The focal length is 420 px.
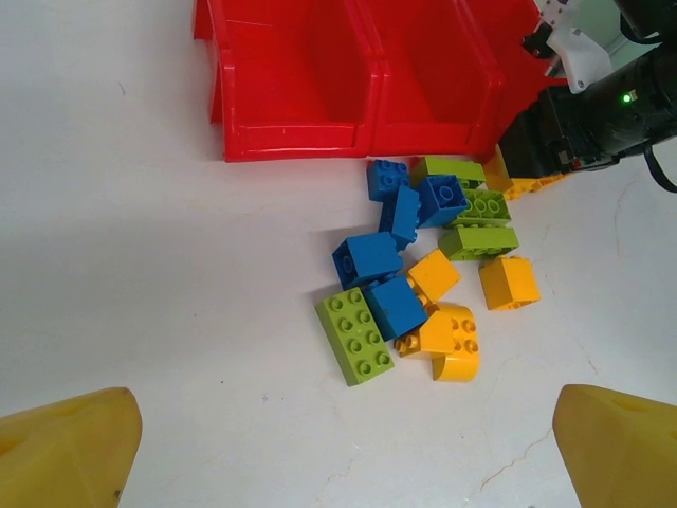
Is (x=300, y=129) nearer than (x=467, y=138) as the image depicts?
Yes

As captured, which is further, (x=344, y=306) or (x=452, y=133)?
(x=452, y=133)

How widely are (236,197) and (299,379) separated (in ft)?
0.47

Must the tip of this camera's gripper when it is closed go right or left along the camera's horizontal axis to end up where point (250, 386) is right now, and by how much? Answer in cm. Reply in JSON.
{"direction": "left", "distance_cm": 6.0}

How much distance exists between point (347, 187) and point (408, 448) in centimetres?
21.2

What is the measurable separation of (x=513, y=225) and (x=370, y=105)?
0.20m

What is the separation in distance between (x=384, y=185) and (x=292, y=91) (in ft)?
0.41

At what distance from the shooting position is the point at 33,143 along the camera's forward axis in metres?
0.28

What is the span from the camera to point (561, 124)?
1.036 feet

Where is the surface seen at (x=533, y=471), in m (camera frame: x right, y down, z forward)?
(0.154, 0.172, 0.325)

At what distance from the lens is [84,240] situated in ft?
0.89

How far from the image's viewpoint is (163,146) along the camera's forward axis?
1.034 feet

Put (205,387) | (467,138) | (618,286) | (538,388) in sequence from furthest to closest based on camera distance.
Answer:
(618,286) > (467,138) > (538,388) > (205,387)

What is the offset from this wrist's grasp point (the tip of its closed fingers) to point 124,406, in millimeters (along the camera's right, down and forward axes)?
(-48, -2, -5)

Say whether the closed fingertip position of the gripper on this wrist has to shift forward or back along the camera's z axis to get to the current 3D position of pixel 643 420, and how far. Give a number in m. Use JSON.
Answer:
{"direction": "back", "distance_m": 0.022}

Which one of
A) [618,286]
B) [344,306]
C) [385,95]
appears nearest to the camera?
[344,306]

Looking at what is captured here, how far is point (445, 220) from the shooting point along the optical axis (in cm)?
36.7

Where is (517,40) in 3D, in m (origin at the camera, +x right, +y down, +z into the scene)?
(0.201, -0.239, 0.463)

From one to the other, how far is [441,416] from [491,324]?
0.10 m

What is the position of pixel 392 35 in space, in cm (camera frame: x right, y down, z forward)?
(5.9, -23.8, 45.2)

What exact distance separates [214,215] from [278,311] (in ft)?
0.28

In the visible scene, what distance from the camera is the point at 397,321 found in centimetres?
29.6

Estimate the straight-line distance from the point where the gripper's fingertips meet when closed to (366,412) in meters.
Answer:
0.22

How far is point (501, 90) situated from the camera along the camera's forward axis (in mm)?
378

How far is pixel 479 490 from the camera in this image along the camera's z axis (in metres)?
0.30

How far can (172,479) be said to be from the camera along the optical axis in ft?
0.79
